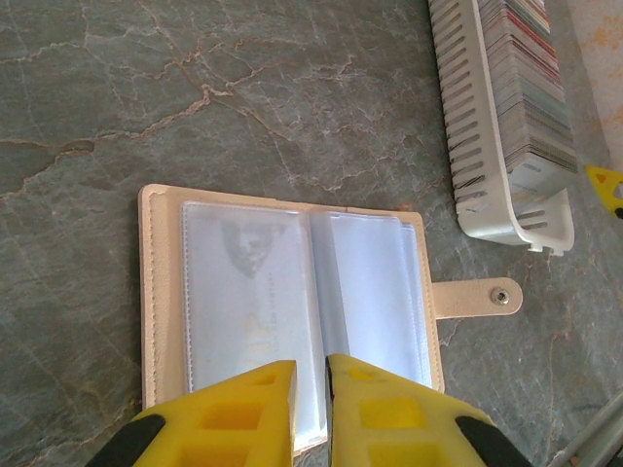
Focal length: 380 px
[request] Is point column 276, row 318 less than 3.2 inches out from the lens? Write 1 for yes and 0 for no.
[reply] 0
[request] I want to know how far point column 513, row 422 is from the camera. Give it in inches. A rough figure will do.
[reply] That's 10 inches.
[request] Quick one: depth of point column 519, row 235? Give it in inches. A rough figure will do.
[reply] 9 inches, roughly.
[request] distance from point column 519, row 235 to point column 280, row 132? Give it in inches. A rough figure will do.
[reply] Roughly 6 inches.
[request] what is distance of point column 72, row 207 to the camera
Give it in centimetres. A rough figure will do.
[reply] 12 centimetres or so.
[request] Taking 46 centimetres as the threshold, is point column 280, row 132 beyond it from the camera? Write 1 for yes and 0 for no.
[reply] 0
